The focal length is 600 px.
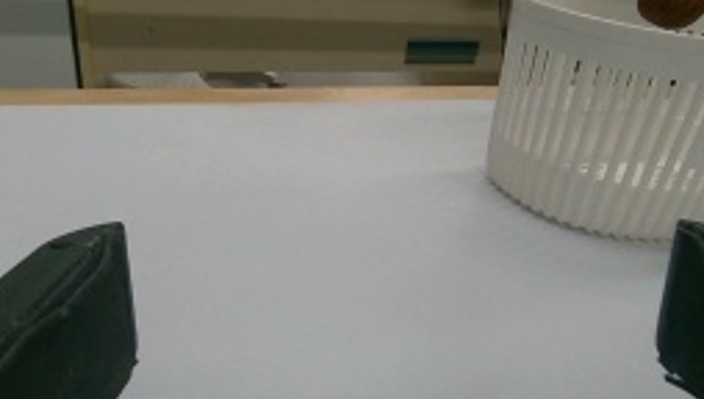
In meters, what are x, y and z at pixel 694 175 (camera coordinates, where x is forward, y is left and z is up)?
(0.281, -0.157, 0.011)

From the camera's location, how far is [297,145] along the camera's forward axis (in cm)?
36.6

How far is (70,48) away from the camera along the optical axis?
4.217 ft

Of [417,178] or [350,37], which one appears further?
[350,37]

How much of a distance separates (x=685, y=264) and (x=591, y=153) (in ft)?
0.682

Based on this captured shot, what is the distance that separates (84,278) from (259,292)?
0.160m

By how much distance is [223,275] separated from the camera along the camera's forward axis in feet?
0.788

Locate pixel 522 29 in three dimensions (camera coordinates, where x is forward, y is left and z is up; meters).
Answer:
(0.294, -0.082, 0.082)

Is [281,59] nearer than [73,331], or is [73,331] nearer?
[73,331]

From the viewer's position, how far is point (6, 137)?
1.090 ft

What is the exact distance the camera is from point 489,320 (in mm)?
233

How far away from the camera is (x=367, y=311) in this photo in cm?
23.0

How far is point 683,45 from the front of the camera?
25.2 centimetres

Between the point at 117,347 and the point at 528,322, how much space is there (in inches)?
7.27

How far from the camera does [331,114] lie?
41.8cm

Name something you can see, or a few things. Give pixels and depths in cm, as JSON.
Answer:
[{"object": "basket", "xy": [652, 117], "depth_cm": 26.9}]

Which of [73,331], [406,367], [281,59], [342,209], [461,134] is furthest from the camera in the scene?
[281,59]

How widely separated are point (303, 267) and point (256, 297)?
0.093 feet
